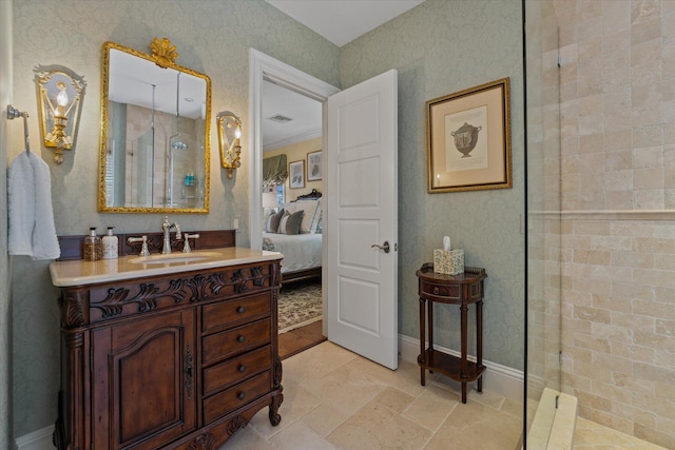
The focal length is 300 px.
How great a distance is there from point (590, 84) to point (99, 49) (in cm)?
283

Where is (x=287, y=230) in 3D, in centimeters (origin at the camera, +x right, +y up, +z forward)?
(-86, -9, 511)

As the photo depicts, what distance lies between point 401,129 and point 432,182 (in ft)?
1.86

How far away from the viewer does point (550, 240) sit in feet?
5.33

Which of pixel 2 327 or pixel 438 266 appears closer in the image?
pixel 2 327

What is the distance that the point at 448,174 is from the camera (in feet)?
7.48

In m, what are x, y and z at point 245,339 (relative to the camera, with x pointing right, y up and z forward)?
(-0.50, -0.62, 1.61)

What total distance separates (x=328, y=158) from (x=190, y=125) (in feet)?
4.07

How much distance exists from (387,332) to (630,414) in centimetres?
144

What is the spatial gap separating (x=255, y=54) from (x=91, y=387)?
2283mm

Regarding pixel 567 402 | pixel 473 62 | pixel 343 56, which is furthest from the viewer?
pixel 343 56

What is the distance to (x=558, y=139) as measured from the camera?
1825mm

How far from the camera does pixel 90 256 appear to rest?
1542 millimetres

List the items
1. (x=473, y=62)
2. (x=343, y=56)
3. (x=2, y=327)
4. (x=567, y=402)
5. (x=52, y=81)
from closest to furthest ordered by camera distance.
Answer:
(x=2, y=327), (x=52, y=81), (x=567, y=402), (x=473, y=62), (x=343, y=56)

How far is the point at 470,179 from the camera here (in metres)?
2.17

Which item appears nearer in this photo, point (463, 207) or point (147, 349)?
point (147, 349)

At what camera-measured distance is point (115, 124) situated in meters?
1.72

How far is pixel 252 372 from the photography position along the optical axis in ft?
5.41

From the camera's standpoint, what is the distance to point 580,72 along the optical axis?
181 centimetres

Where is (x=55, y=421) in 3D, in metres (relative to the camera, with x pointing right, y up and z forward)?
(-1.46, -1.01, 1.54)

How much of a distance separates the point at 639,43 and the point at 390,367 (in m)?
2.55

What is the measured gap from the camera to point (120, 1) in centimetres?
171
